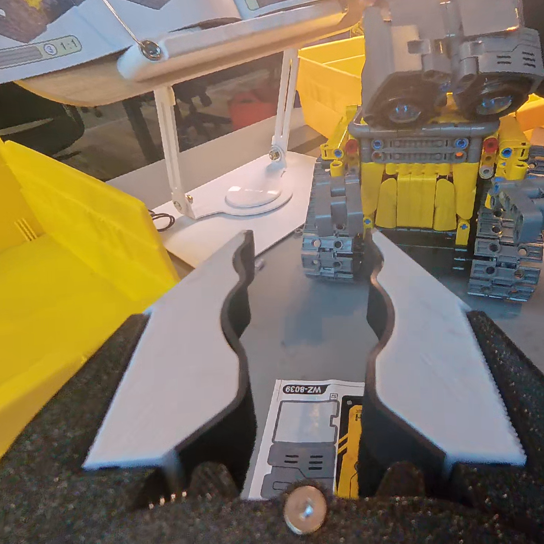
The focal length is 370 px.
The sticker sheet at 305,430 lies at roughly 19.9 centimetres from the camera.
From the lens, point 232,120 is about 257.5 centimetres away.
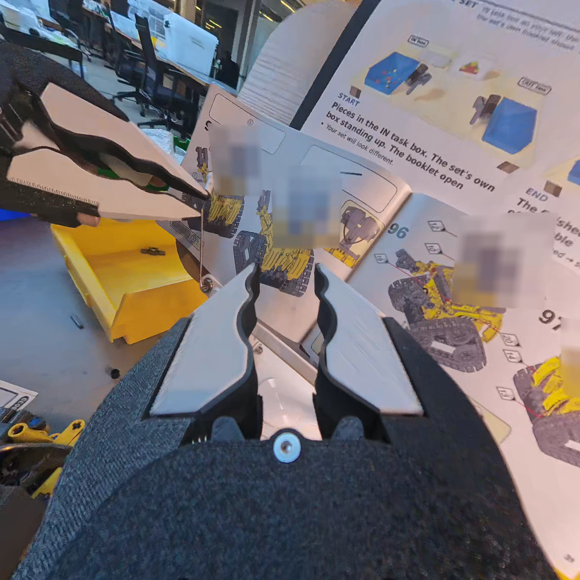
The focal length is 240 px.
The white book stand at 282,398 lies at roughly 30.8 centimetres from the camera.
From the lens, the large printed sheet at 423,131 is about 15.5 centimetres away.
